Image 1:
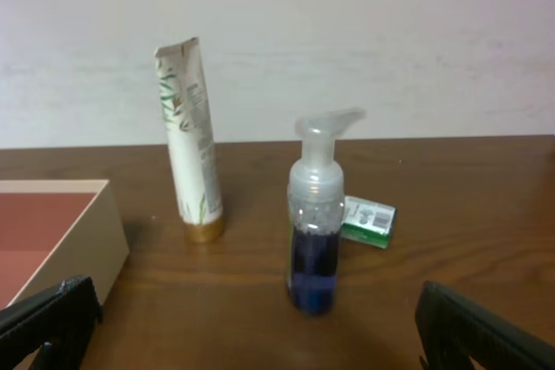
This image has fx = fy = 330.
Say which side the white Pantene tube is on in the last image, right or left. left
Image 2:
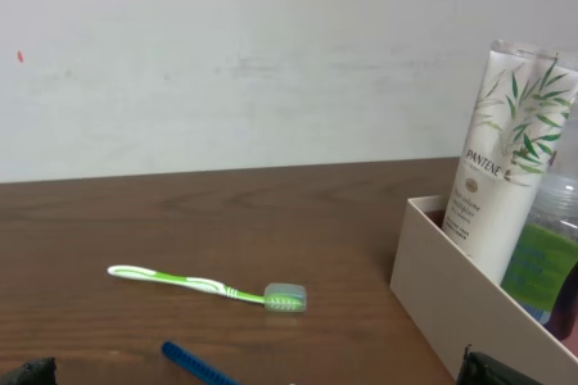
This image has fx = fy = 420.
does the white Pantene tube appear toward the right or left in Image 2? right
